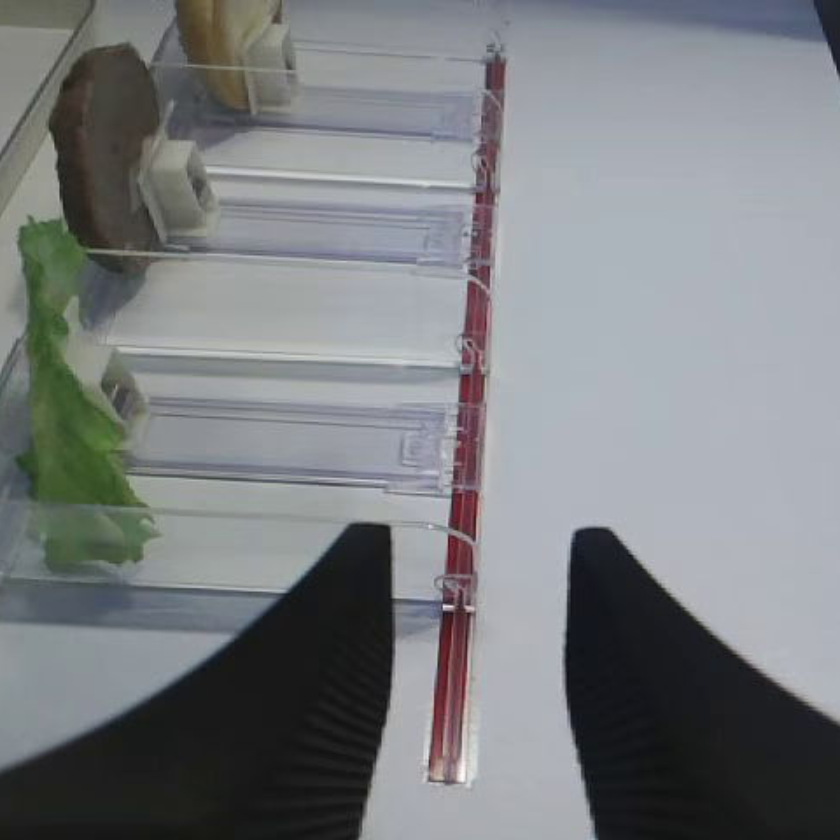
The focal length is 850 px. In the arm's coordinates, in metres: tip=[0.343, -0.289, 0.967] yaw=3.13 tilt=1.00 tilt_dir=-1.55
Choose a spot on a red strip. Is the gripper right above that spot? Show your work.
Red strip: pixel (457, 625)
Where the gripper would land: (512, 802)
Gap right in the image ≈ -0.018 m
Gap up in the image ≈ 0.056 m
Image right, in the arm's axes = (cos(yaw), sin(yaw)) = (cos(3.13), sin(3.13)) = (-1.000, 0.012)
Image up, in the arm's axes = (-sin(yaw), cos(yaw)) = (-0.012, -1.000)
Move = gap right · image right + gap up · image up = -0.018 · (-1.000, 0.012) + 0.056 · (-0.012, -1.000) = (0.017, -0.056) m
Target = tip + move = (0.343, -0.289) + (0.017, -0.056) = (0.360, -0.345) m
Length of the move = √(0.017² + (-0.056)²) = 0.059 m
Lined up (within 0.02 m)? 0.059 ≥ 0.02, so no
